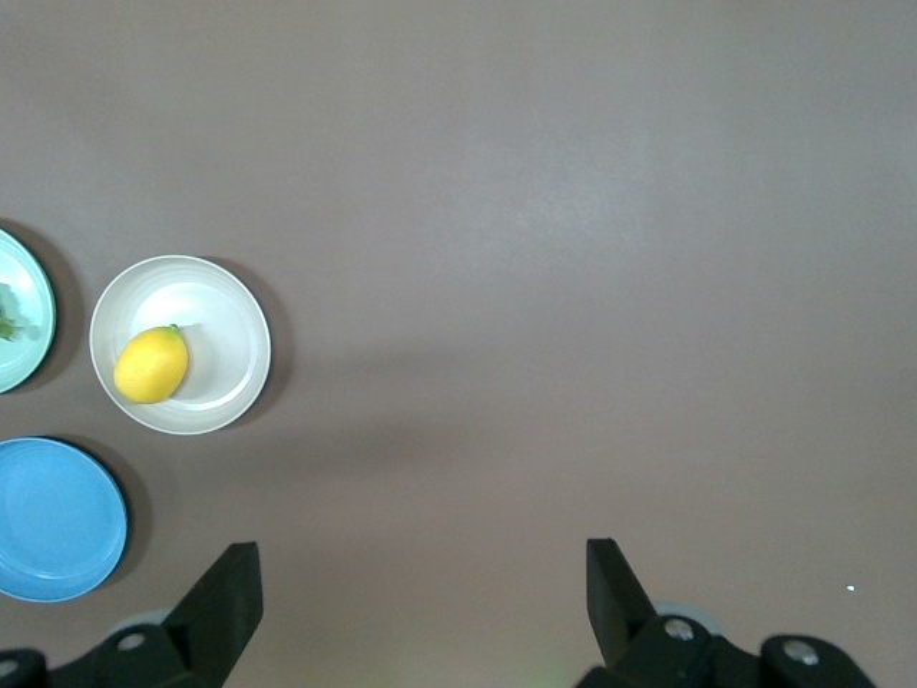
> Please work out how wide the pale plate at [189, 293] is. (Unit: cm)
Around 19.9cm.
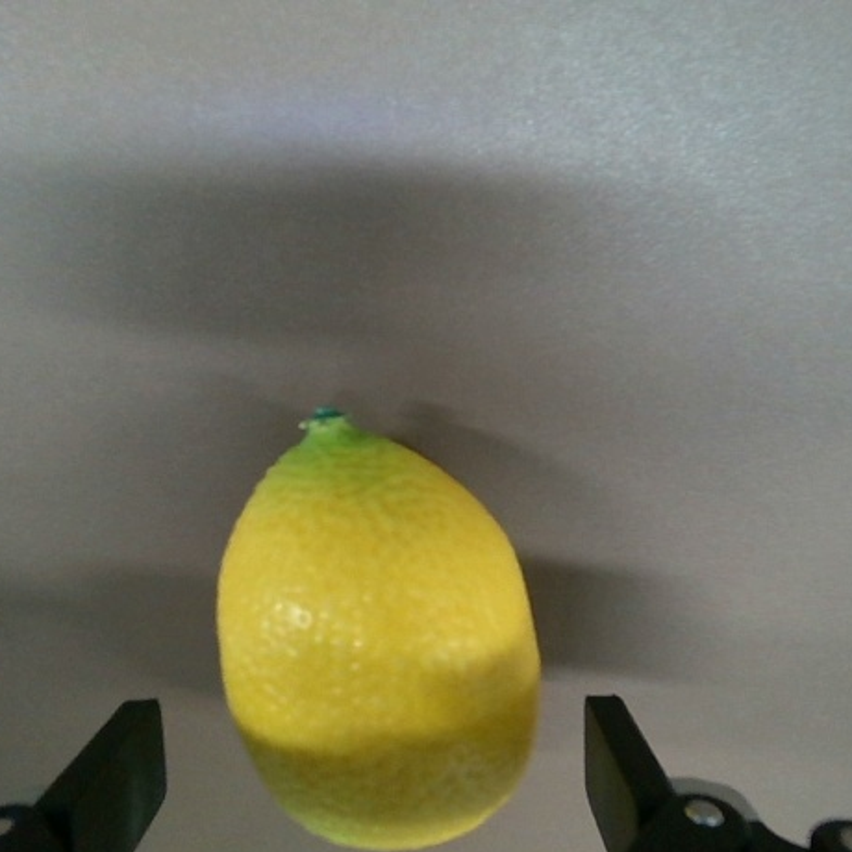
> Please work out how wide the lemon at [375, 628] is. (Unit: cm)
Around 5.7cm.
